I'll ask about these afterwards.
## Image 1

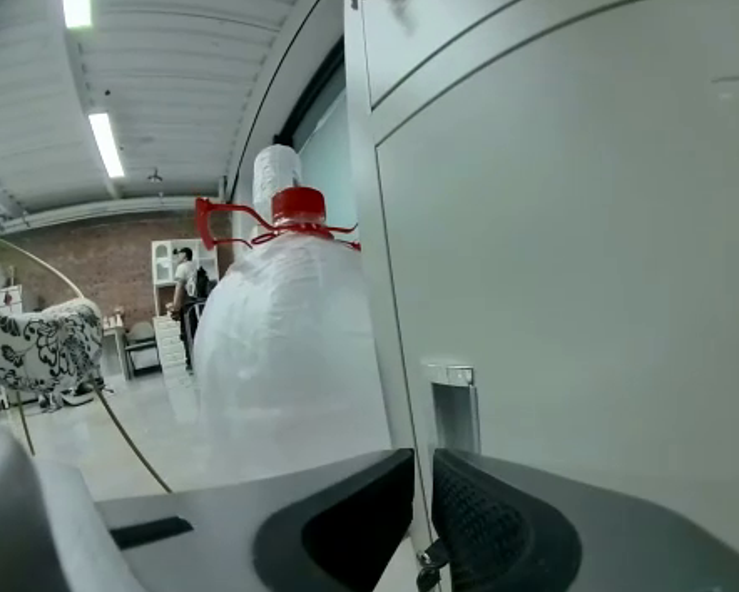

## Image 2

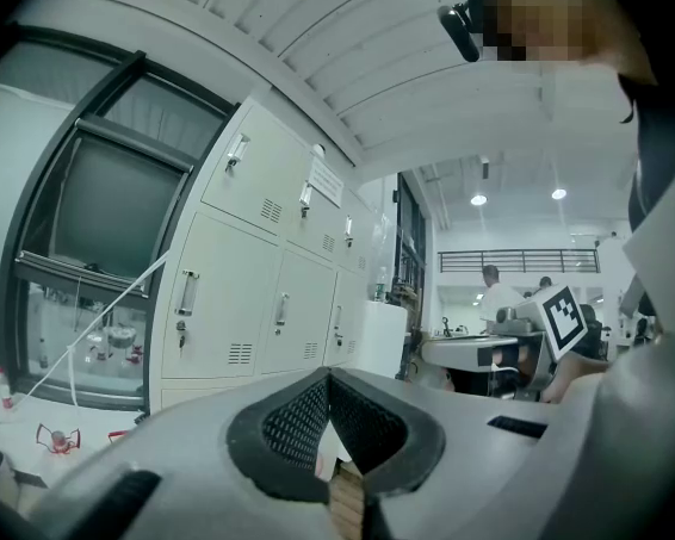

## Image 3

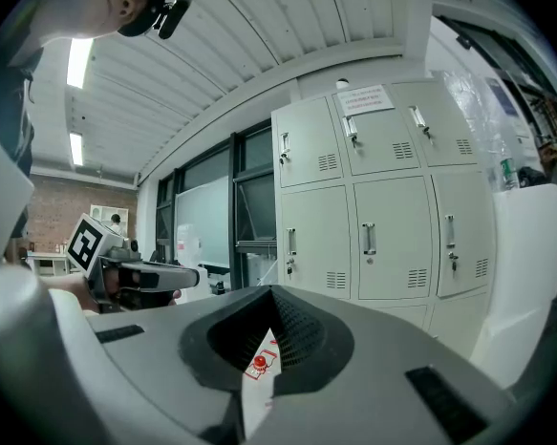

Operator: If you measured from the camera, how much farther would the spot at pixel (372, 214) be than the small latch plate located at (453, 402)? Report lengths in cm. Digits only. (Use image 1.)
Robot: 4.9
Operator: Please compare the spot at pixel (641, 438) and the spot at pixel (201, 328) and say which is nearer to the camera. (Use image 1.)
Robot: spot at pixel (641, 438)
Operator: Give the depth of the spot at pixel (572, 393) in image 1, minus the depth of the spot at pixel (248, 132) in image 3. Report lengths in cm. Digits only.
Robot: -167.0
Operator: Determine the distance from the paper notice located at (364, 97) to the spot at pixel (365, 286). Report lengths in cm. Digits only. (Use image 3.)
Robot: 76.5
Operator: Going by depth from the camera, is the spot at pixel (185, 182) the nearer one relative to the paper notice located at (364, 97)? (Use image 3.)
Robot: nope
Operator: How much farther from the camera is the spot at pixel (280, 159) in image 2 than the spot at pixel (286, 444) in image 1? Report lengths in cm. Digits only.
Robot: 39.6
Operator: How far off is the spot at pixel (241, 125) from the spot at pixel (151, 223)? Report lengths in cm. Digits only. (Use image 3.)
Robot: 305.9
